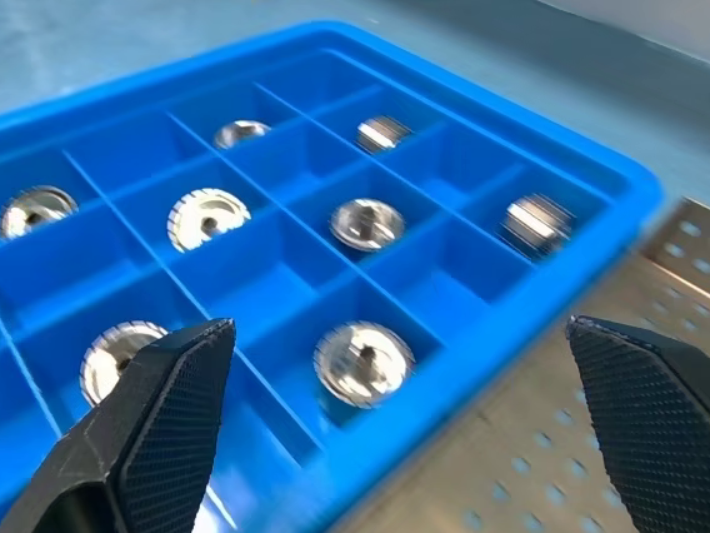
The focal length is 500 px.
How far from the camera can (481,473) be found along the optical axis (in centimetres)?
18.2

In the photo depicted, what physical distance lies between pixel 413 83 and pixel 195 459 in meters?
0.26

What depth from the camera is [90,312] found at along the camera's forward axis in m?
0.18

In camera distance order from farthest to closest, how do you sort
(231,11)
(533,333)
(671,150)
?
(231,11) > (671,150) > (533,333)

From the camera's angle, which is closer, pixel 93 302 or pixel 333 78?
pixel 93 302

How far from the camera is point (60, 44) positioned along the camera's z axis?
44.6cm

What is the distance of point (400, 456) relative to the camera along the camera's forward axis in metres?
0.13

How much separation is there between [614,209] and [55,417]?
233 millimetres

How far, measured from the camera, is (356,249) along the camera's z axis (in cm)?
23.6

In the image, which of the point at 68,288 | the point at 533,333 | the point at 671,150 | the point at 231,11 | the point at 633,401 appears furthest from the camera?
the point at 231,11

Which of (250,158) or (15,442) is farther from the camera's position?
(250,158)

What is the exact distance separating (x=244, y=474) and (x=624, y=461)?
0.13m

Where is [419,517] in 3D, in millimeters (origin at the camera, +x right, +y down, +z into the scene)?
(22, 88, 171)

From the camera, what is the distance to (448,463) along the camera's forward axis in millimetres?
185

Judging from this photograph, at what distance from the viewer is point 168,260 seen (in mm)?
201

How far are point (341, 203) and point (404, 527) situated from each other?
14.9 cm

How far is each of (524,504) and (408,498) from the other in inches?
1.65

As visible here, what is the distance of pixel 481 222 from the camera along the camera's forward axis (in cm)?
24.6

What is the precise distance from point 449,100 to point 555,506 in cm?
20.7

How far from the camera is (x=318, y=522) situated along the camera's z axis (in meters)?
0.12

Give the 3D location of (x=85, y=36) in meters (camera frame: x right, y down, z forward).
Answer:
(-0.255, -0.217, 0.460)

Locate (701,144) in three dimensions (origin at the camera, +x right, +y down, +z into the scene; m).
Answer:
(0.255, -0.090, 0.367)

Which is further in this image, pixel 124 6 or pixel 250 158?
pixel 124 6
